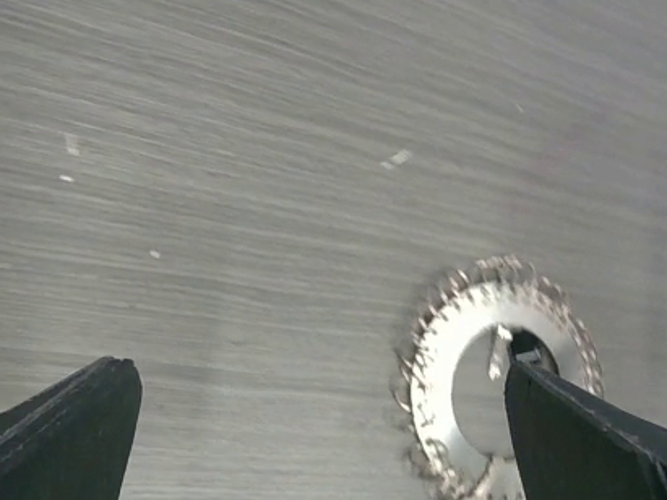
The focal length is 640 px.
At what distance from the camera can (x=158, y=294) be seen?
12.65 inches

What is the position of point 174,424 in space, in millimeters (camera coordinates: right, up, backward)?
(-79, -87, -313)

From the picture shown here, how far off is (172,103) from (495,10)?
9.59 inches

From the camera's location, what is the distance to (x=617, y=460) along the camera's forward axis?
0.297 feet

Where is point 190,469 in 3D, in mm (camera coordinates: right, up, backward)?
(-71, -110, -312)

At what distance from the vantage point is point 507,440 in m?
0.394

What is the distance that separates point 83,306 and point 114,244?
34mm

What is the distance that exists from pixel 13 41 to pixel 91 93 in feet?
0.137

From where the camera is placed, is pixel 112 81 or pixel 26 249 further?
pixel 112 81

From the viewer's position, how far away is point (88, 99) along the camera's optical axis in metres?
0.325

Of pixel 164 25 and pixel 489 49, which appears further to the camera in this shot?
pixel 489 49

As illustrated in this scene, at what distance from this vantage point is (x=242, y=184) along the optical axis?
351mm

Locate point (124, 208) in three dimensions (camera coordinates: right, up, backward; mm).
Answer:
(-105, 21, -322)

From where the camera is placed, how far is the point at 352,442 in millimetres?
351

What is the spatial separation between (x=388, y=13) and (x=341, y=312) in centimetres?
19.5

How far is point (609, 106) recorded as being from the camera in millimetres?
486

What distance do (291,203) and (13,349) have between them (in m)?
0.160

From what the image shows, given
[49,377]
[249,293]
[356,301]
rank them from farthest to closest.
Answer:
[356,301], [249,293], [49,377]

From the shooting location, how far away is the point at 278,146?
36.4 cm

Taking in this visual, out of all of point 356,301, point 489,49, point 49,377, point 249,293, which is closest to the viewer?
point 49,377

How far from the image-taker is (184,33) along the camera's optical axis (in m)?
0.353

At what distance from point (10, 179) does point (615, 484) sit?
295 mm

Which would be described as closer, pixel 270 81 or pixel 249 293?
pixel 249 293
